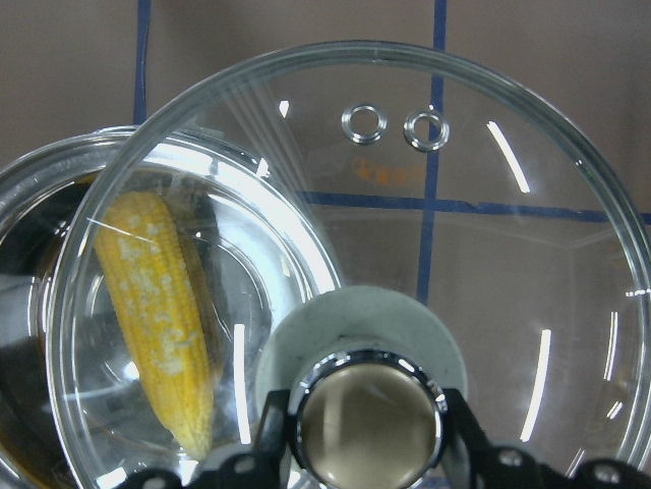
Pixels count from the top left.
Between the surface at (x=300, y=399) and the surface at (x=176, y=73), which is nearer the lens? The surface at (x=300, y=399)
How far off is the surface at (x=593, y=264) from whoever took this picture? Approximately 40.2 cm
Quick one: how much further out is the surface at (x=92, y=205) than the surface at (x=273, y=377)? Approximately 3.4 cm
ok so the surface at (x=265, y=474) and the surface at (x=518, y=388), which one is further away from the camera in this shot The surface at (x=518, y=388)
